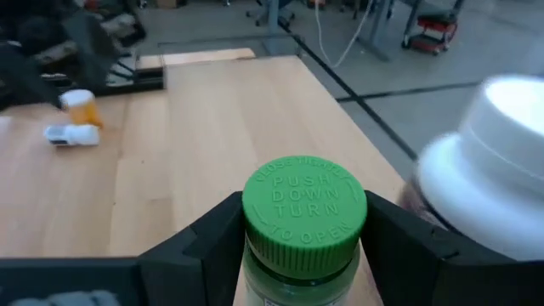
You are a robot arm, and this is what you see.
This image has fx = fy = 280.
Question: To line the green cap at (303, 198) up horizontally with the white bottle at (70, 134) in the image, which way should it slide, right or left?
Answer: left

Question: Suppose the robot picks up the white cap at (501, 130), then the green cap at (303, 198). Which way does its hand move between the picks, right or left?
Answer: left

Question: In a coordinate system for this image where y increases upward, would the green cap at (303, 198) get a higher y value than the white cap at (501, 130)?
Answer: no

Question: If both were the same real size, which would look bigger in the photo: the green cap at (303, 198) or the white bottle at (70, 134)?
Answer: the green cap

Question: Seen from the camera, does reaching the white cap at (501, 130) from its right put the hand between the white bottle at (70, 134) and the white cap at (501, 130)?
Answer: no

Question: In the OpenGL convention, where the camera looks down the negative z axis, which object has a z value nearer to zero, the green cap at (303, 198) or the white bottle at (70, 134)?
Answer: the green cap

